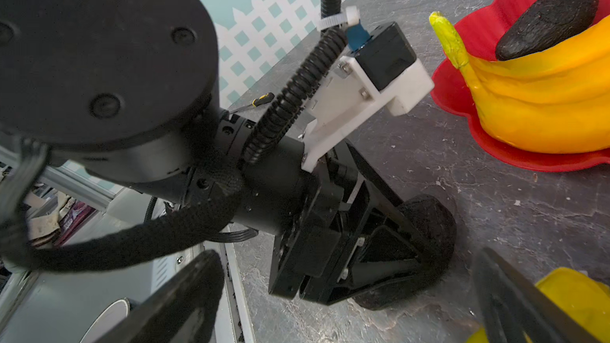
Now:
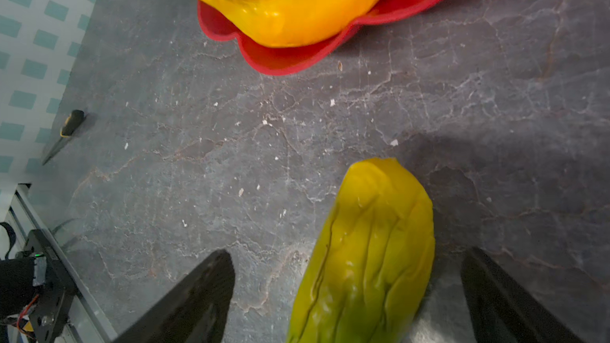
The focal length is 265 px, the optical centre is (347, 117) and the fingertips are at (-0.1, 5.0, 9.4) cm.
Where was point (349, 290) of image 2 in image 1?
out of view
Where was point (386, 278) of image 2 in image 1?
out of view
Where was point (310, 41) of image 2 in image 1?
[527, 148]
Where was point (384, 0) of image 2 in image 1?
out of view
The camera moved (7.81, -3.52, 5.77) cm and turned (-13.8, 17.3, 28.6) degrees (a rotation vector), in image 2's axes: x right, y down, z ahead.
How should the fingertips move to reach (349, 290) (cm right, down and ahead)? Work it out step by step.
Same point in image 1: out of view, so can't triangulate
Depth by eye ≈ 10.3 cm
Right of the camera ≈ 0.1 cm
Down from the camera ≈ 6.3 cm
Offset = (right, down, depth) - fingertips = (0.1, 6.3, 10.3) - (-0.1, 5.0, 9.4) = (0.2, 1.3, 0.9) cm
Between the fingers? maybe
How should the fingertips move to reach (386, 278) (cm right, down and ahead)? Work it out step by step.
Same point in image 1: out of view, so can't triangulate
Depth by eye ≈ 9.9 cm
Right of the camera ≈ 1.5 cm
Down from the camera ≈ 5.7 cm
Offset = (right, down, depth) - fingertips = (1.5, 5.7, 9.9) - (-0.1, 5.0, 9.4) = (1.6, 0.7, 0.5) cm
Between the fingers? yes
